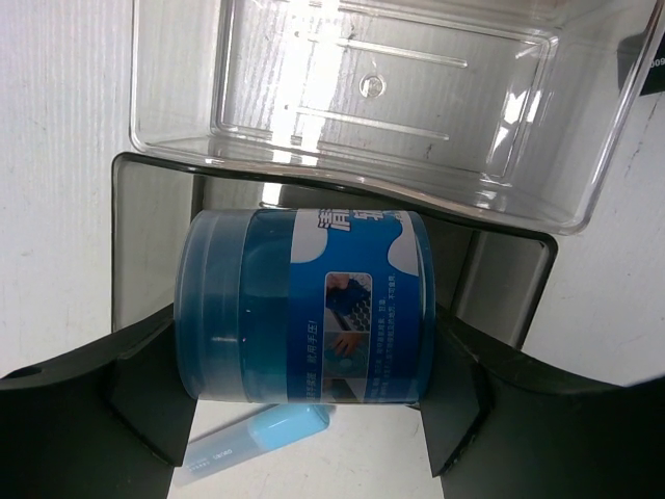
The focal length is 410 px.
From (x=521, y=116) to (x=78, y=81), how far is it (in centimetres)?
21.6

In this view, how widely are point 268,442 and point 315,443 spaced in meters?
0.033

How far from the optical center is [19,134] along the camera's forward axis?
214 mm

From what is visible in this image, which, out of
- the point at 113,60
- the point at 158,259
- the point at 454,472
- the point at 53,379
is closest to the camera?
the point at 53,379

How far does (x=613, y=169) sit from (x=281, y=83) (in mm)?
161

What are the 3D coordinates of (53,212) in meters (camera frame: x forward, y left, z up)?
(0.226, 0.152, 0.023)

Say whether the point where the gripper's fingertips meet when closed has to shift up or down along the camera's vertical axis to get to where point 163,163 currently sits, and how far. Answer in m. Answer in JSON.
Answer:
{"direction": "up", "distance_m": 0.048}

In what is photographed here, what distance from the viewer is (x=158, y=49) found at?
0.194 m

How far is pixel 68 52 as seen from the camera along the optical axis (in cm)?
19.9

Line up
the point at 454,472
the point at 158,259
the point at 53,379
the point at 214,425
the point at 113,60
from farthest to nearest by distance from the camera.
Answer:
1. the point at 214,425
2. the point at 113,60
3. the point at 158,259
4. the point at 454,472
5. the point at 53,379

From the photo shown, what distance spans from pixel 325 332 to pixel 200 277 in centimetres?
3.6

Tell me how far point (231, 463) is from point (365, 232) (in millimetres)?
202

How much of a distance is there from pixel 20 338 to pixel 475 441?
28.1cm

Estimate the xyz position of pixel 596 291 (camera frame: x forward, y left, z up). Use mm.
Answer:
(207, -139, -19)

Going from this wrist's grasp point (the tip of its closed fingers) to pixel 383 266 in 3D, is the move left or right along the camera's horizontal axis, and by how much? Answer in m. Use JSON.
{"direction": "right", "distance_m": 0.021}

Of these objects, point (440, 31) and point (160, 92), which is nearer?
point (440, 31)

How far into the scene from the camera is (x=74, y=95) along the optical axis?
205mm

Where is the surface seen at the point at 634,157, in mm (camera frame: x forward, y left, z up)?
(186, -143, 44)

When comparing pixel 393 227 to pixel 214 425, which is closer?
pixel 393 227

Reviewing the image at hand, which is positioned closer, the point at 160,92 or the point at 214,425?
the point at 160,92

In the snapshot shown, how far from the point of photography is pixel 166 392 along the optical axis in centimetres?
10.7

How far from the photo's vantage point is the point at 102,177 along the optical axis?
0.217 metres

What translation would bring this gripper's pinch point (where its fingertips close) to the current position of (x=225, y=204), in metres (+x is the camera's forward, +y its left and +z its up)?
(0.064, 0.046, 0.042)

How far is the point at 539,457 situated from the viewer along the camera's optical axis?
6.0cm

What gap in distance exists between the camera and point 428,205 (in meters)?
0.148

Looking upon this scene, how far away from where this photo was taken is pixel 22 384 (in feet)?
0.208

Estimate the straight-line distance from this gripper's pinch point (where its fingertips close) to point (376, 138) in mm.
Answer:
91
